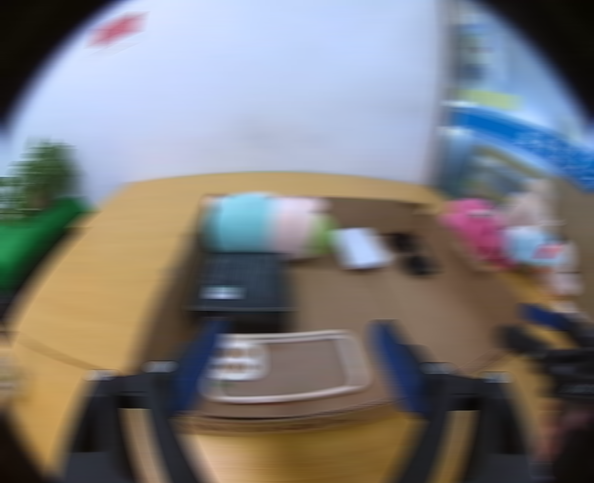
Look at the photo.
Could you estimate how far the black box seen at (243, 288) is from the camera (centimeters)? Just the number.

24.0

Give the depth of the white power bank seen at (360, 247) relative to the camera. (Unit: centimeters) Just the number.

36.7

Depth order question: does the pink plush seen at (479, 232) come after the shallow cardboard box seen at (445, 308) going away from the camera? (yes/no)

Yes.

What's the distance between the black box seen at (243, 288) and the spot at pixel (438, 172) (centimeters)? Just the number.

105.9

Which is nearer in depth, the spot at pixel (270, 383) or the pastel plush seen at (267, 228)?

spot at pixel (270, 383)

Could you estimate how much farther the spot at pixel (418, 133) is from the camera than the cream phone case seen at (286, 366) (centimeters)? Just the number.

58.7

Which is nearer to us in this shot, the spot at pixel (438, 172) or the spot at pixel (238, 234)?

spot at pixel (238, 234)

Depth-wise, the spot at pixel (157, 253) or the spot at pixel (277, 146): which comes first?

spot at pixel (157, 253)

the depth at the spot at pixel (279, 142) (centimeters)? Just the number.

77.8

